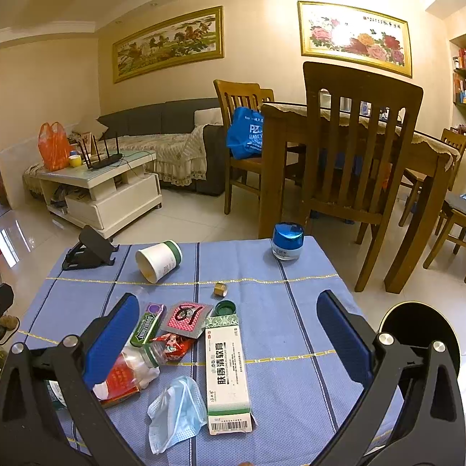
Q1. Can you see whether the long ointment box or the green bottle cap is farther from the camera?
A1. the green bottle cap

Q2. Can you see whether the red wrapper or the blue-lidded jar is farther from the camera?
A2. the blue-lidded jar

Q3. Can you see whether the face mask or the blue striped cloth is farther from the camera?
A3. the blue striped cloth

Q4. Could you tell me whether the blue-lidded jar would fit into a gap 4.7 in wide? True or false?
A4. true

